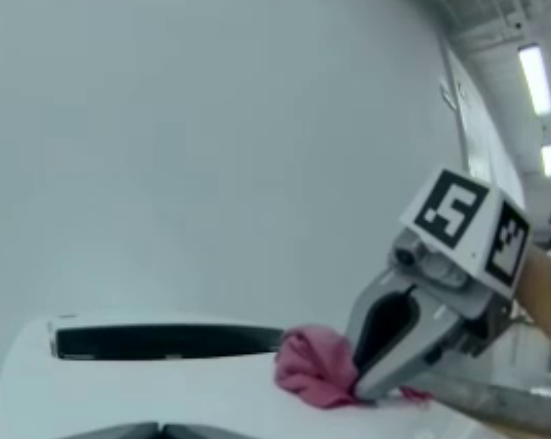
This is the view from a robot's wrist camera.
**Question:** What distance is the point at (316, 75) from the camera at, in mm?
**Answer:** ~898 mm.

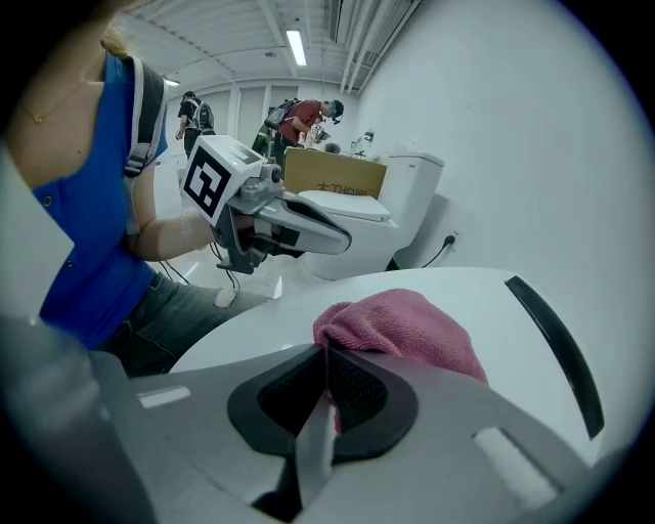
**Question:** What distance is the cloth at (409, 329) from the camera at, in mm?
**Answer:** ~92 mm.

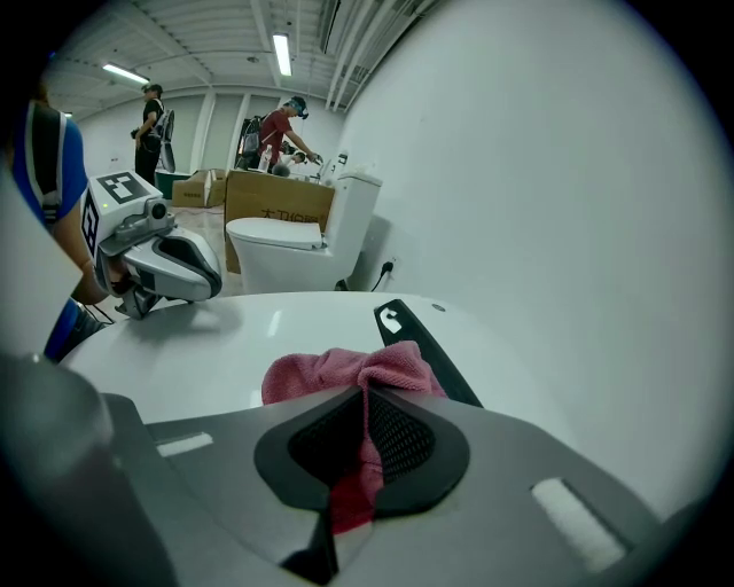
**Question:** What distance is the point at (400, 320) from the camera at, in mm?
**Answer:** ~208 mm.

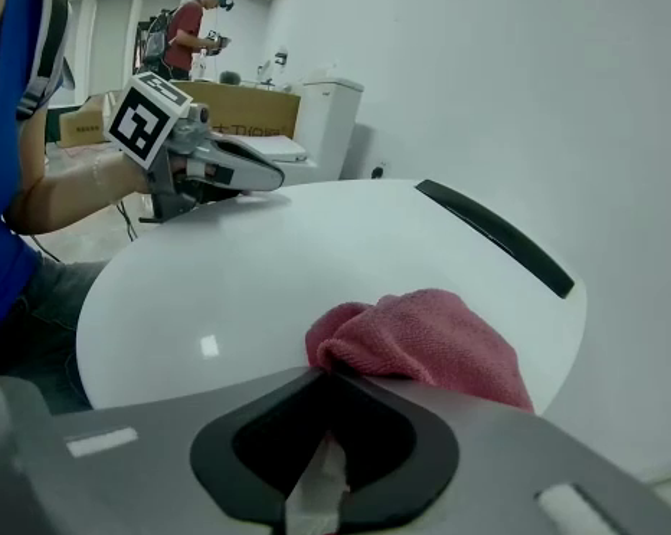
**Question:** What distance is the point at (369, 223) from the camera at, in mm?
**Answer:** ~257 mm.

